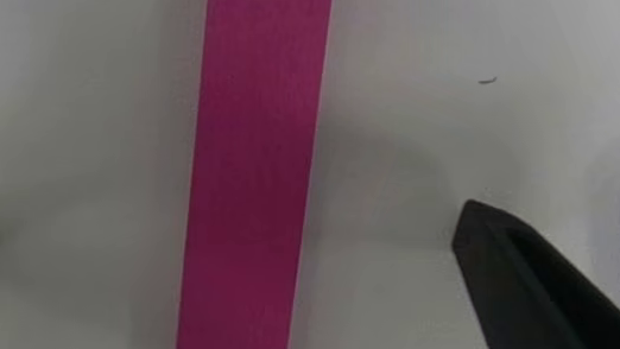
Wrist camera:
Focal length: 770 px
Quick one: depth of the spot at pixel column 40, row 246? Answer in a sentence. The range from the camera to the spot at pixel column 40, row 246 is 12.2cm.
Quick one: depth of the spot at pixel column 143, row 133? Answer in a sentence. The range from the camera to the spot at pixel column 143, row 133 is 12.2cm.
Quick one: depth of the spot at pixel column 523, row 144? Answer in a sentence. The range from the camera to the spot at pixel column 523, row 144 is 13.2cm.
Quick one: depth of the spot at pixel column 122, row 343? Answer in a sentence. The range from the camera to the spot at pixel column 122, row 343 is 12.6cm.
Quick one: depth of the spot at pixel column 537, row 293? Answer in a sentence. The range from the camera to the spot at pixel column 537, row 293 is 10.0cm.
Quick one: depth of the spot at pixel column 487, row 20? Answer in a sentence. The range from the camera to the spot at pixel column 487, row 20 is 12.9cm.
